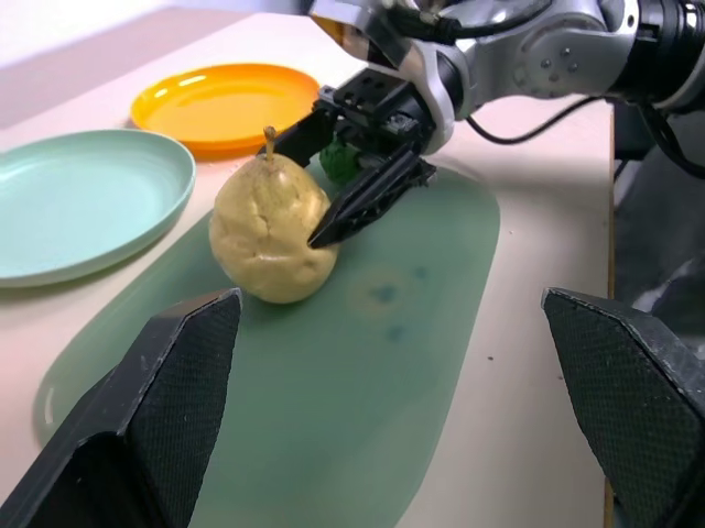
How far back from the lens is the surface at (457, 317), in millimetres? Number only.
251

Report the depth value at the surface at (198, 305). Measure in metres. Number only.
0.083

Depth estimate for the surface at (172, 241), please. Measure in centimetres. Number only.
31.1

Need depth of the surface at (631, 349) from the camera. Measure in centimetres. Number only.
7.1

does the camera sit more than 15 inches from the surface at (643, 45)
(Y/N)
N

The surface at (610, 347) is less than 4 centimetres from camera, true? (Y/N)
N

